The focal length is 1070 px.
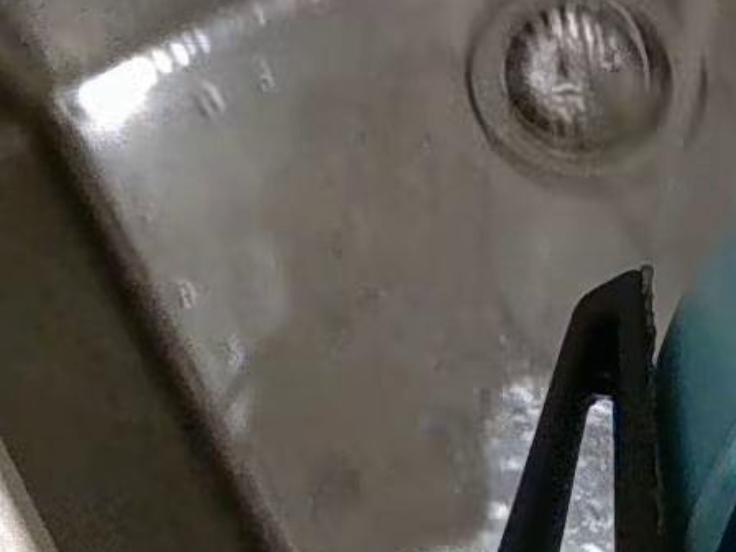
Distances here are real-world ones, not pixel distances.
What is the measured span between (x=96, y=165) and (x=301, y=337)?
0.371ft

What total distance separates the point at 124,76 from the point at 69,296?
0.431 feet

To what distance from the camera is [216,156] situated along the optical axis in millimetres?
484

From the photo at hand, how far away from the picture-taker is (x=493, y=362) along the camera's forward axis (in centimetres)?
46.0

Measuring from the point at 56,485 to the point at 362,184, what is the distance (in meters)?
0.228

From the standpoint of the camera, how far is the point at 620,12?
49.6 centimetres

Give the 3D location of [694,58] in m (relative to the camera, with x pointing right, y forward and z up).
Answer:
(0.153, 0.490, 0.102)

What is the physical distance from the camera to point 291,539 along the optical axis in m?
0.442

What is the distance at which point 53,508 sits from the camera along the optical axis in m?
0.273

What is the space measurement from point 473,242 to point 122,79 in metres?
0.164

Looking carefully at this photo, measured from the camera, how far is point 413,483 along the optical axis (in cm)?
44.7

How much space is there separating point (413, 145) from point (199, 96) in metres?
0.094

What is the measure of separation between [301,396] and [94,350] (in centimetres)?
9.8

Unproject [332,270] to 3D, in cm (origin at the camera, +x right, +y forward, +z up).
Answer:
(-1.3, 47.1, 0.1)

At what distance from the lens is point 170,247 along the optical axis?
47.4 cm

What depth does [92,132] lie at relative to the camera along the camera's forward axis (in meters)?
0.486

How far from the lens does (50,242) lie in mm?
405

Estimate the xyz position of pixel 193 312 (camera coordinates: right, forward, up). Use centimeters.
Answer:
(-7.1, 46.8, -1.7)
